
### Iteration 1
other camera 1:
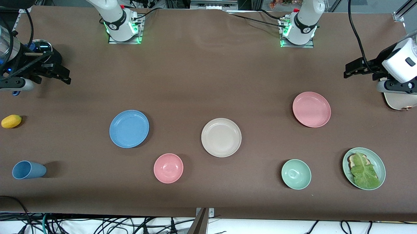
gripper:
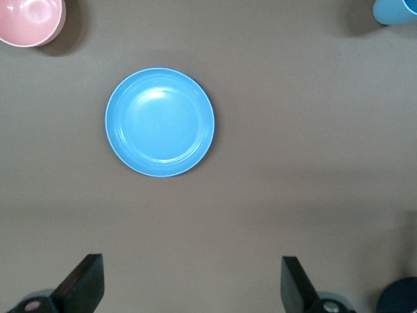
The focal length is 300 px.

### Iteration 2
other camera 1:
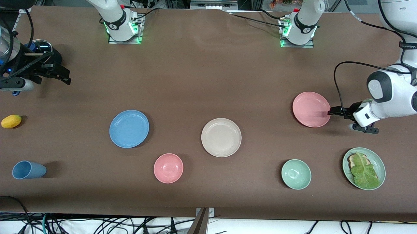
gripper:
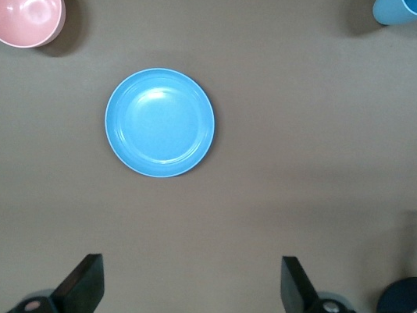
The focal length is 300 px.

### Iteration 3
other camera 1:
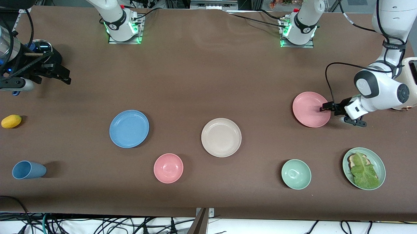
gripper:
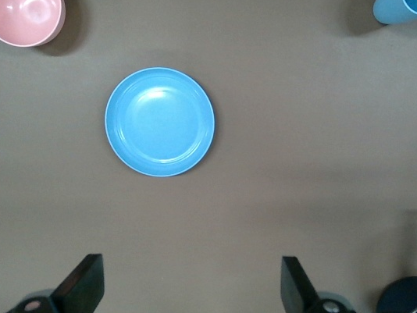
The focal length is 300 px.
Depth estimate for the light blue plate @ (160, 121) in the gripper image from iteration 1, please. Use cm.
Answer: It's roughly 56.7cm from the lens.
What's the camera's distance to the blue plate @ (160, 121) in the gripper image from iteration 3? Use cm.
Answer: Roughly 56.6cm.
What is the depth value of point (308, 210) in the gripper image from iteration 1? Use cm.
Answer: Its depth is about 60.2cm.
